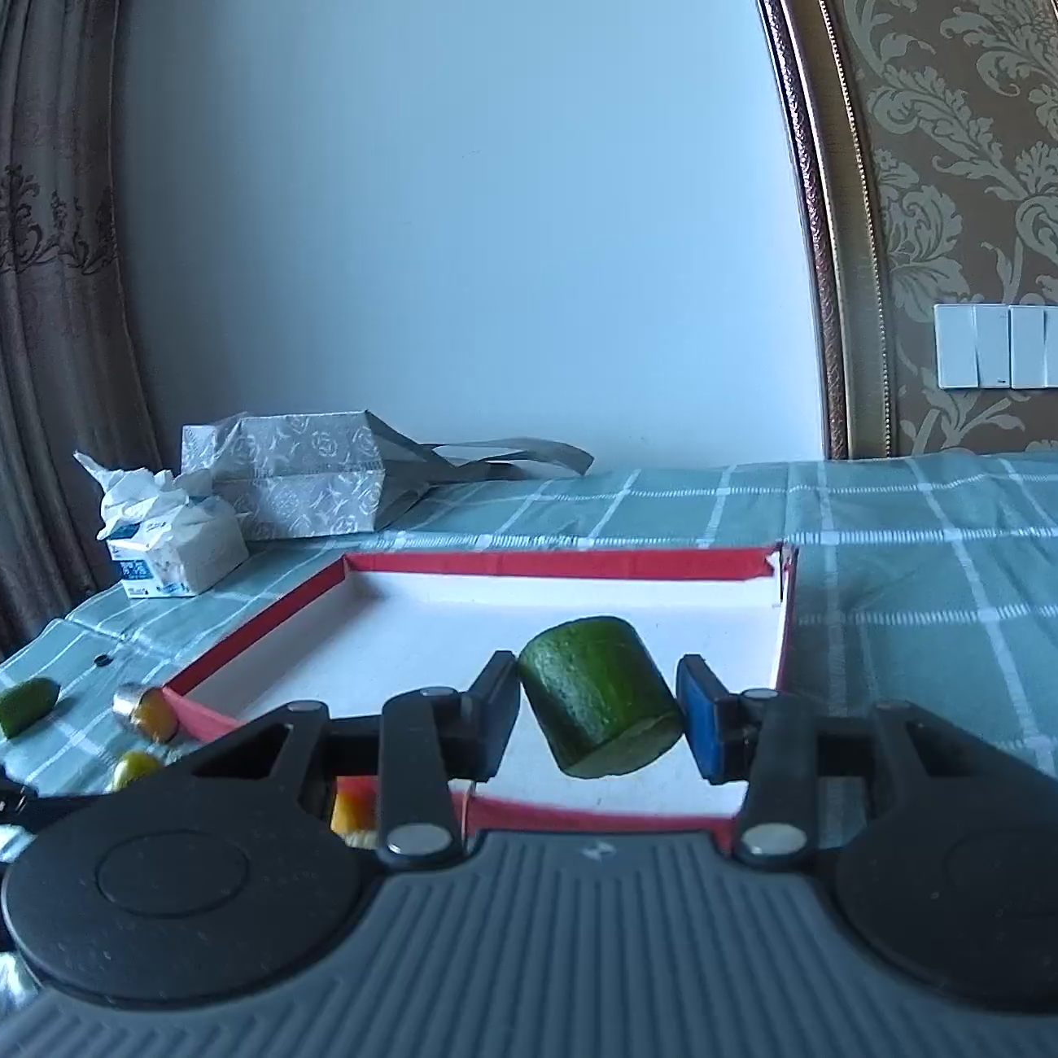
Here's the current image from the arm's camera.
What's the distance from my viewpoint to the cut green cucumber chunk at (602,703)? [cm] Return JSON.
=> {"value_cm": 12.1}
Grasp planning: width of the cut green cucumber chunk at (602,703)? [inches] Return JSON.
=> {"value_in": 1.1}
